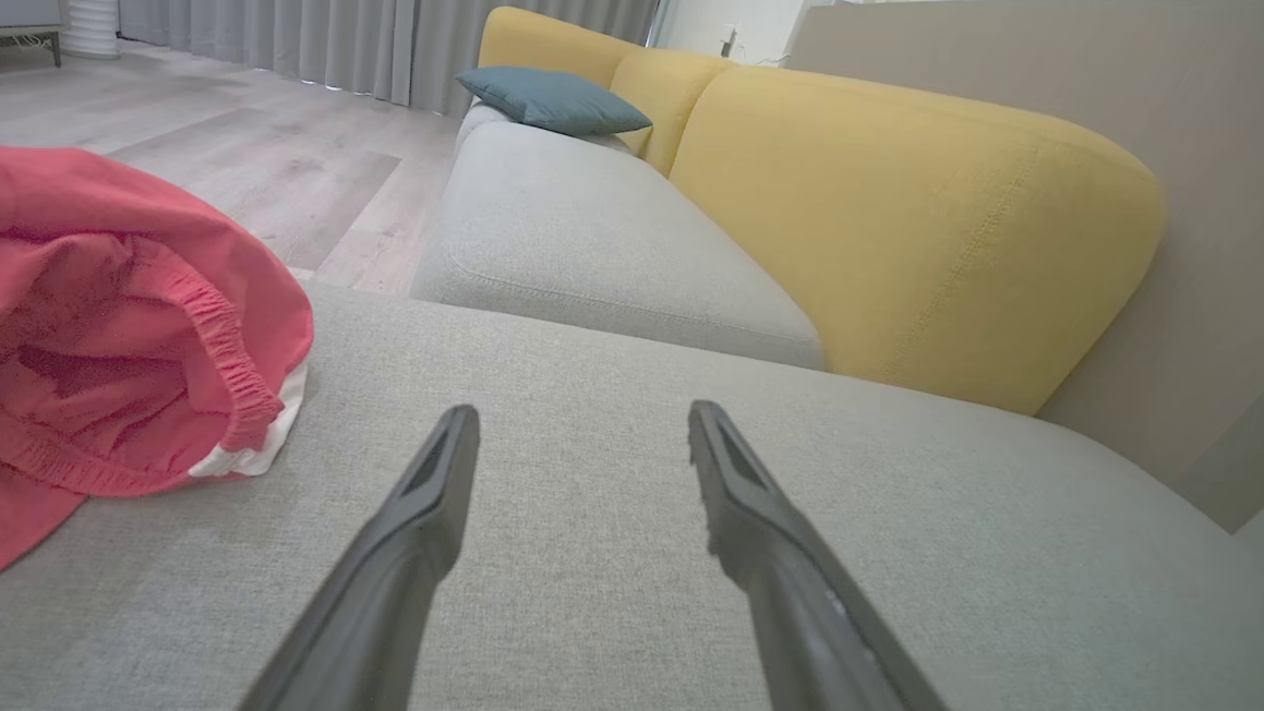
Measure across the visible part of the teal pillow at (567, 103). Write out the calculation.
Physical span ≈ 66.0 cm
Edges: (457, 76), (651, 124)
Apparent span = √((651 − 457)² + (124 − 76)²) = 200 px
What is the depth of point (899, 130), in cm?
76.0
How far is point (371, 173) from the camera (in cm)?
195.7
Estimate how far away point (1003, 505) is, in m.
0.386
